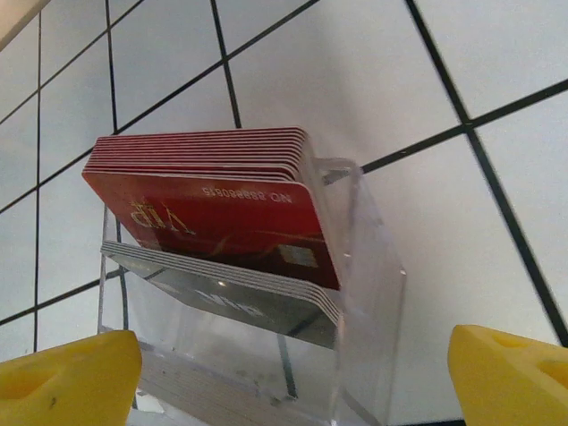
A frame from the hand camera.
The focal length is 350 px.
> I'm trying to figure out if point (525, 396) or point (204, 72) is closer to the camera. Which?
point (525, 396)
> Work out how much farther point (162, 76) lies from the camera than point (300, 392) does. Measure in centimetres.
9.0
> how far away is point (212, 344) from the camera in this shot
Measure in centimetres.
17.3
> Between point (212, 344) and point (179, 288), how far is it in centimetres?
5.7
> Please determine whether point (179, 288) is closer to the camera than point (470, 356). Return a boolean.
False
> How long would a straight line from point (162, 76) to point (525, 396) be in centimetres?
24.7
